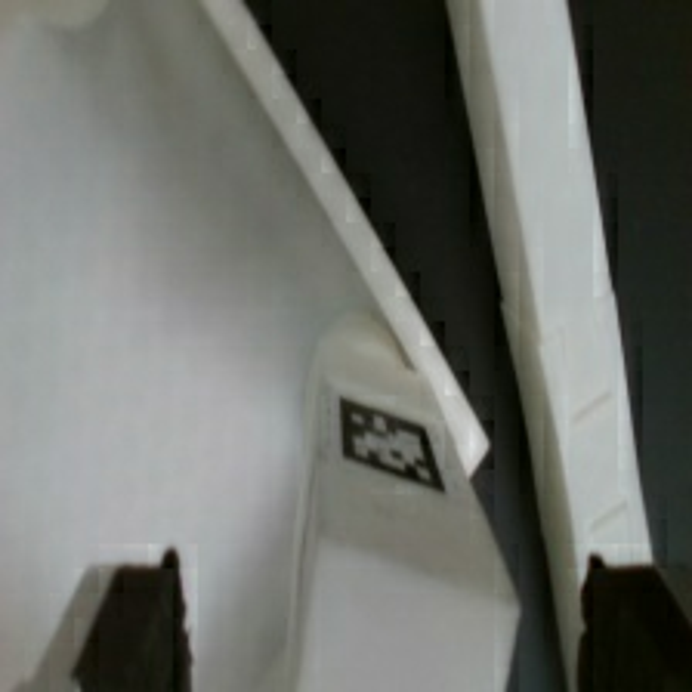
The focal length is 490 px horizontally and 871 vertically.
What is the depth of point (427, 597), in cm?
7.3
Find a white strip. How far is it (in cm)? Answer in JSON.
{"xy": [542, 248], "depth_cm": 12.7}
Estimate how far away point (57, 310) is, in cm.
15.0
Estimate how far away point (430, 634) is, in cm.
7.4
